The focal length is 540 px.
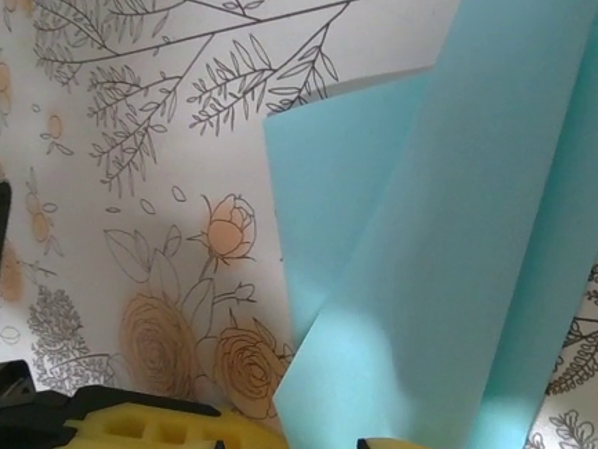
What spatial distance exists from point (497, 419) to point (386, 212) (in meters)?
0.046

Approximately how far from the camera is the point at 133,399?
5.62 inches

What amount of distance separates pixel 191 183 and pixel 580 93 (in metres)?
0.098

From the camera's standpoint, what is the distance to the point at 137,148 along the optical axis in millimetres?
164

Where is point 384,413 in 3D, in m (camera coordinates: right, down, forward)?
(0.019, 0.041, 0.116)

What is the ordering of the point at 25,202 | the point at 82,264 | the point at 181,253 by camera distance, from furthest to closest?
the point at 25,202
the point at 82,264
the point at 181,253

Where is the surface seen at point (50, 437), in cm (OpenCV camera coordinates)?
(-5.9, 5.0, 12.3)

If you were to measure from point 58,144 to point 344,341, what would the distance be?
0.132 metres

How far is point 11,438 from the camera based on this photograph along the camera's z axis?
0.123m

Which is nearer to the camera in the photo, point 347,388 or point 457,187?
point 457,187

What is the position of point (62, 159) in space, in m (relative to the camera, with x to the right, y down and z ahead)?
(-0.085, -0.023, 0.192)

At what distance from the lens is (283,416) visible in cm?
13.3

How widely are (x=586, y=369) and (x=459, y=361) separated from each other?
22mm

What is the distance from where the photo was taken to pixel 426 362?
0.108 metres

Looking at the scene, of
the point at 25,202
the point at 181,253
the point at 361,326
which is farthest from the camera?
the point at 25,202

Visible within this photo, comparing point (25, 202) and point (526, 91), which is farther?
point (25, 202)

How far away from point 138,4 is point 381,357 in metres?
0.118

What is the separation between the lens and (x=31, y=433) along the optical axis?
123mm

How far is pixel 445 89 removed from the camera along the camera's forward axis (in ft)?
0.326

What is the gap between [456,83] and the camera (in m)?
0.098

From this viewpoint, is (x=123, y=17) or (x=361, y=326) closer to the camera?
(x=361, y=326)

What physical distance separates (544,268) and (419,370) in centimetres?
3.2

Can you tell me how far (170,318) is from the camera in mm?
165
